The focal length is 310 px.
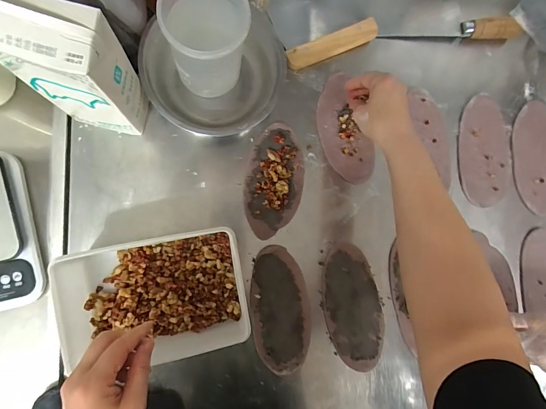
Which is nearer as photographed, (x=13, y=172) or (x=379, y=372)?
(x=13, y=172)

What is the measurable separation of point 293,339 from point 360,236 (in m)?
0.189

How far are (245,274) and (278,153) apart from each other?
0.186 m

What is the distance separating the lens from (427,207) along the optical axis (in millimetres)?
326

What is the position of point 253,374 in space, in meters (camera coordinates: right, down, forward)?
(-0.030, 0.251, 0.461)

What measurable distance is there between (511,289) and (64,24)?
698 millimetres

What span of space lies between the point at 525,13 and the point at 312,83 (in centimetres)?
33.5

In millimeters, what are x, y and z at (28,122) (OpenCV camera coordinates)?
(-333, -112, 417)

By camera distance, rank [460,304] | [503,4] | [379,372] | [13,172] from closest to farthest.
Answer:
[460,304] → [13,172] → [379,372] → [503,4]

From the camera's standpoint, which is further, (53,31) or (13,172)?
(13,172)

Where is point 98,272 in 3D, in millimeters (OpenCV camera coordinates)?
(-241, 94, 426)

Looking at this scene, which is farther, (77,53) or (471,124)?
(471,124)

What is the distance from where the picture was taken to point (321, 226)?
491 millimetres

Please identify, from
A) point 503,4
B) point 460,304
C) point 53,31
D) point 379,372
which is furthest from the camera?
point 503,4

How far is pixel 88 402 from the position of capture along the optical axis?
10.03 inches

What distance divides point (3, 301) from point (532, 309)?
2.612ft

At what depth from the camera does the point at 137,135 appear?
44.0cm

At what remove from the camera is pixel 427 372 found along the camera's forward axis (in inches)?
11.12

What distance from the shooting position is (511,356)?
9.84 inches

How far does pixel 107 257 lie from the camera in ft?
1.394

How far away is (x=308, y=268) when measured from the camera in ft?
1.582

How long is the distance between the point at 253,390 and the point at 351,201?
319 millimetres

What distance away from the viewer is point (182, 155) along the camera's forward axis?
45.3 centimetres
